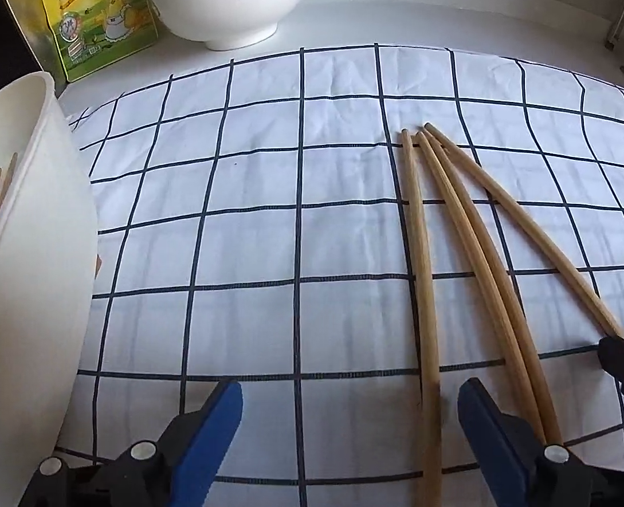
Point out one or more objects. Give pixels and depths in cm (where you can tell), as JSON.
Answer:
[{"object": "checked cloth", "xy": [248, 262], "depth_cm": 15.2}, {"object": "yellow pouch", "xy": [94, 15]}]

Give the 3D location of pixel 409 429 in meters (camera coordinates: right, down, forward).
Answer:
(0.034, 0.063, 0.110)

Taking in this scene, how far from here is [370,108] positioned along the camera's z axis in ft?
0.632

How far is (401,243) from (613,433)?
0.433ft

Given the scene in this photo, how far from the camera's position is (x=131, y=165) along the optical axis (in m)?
0.196

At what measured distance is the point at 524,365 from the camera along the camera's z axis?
0.367 ft

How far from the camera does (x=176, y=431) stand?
0.081 meters

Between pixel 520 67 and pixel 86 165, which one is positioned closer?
pixel 520 67

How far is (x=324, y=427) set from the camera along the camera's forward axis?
114 mm

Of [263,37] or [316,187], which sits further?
[263,37]

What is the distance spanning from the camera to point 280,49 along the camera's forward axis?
0.841 feet

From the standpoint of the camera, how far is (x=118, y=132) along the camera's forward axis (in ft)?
0.698

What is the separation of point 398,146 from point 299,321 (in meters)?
0.107

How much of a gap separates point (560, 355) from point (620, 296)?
5.4cm

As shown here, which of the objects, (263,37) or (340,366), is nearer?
(340,366)

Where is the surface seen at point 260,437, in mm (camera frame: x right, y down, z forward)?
(-20, 66, 115)

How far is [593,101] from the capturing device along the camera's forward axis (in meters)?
0.168

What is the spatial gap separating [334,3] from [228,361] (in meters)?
0.359
